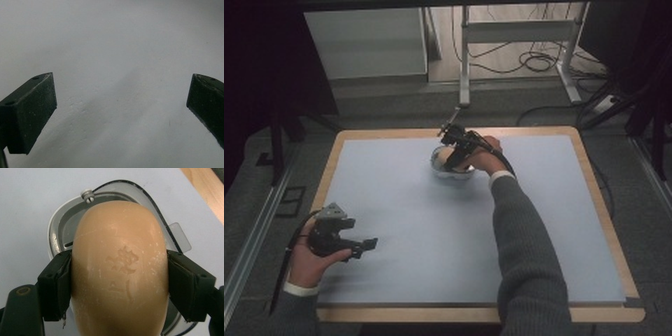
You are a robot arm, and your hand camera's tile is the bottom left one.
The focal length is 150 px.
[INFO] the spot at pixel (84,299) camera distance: 7.8 cm
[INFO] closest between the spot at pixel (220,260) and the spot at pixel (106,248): the spot at pixel (106,248)
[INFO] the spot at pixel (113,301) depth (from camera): 7.3 cm
